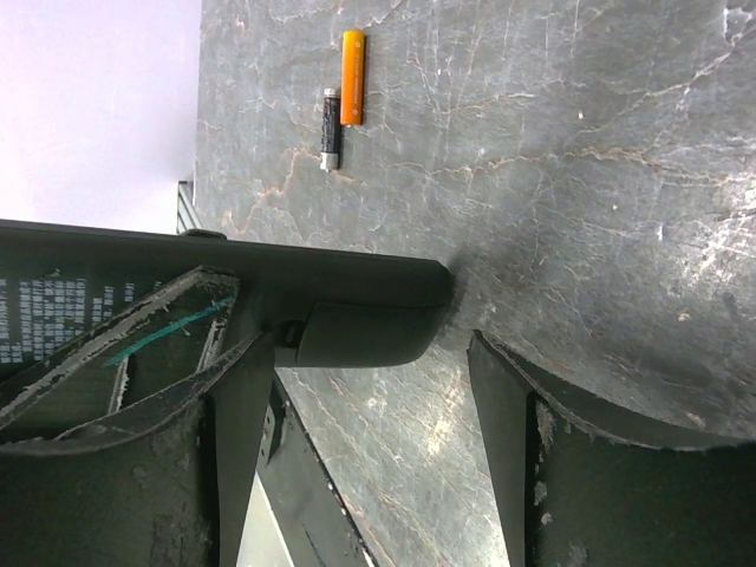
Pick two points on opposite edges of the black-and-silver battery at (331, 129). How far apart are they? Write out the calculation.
True span ≈ 4.2 cm
Edge pixels: (330, 170), (333, 89)
Span in the image = √((333 - 330)² + (170 - 89)²) = 81 px
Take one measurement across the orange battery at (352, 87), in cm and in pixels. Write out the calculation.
True span ≈ 4.2 cm
Edge pixels: (351, 124), (354, 31)
Span in the image = √((354 - 351)² + (124 - 31)²) = 93 px
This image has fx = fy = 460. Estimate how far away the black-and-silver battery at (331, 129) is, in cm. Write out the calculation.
Distance = focal length × true span / span in the image = 460 × 4.2 / 81 = 23.9 cm
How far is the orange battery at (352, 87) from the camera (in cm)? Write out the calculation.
Distance = focal length × true span / span in the image = 460 × 4.2 / 93 = 20.8 cm
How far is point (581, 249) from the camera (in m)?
0.14
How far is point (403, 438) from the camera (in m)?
0.23
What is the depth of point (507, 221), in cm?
16.0
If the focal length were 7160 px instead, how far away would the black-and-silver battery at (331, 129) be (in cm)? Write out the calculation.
Distance = focal length × true span / span in the image = 7160 × 4.2 / 81 = 371.3 cm
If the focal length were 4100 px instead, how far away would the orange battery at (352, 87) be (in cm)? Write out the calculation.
Distance = focal length × true span / span in the image = 4100 × 4.2 / 93 = 185.2 cm
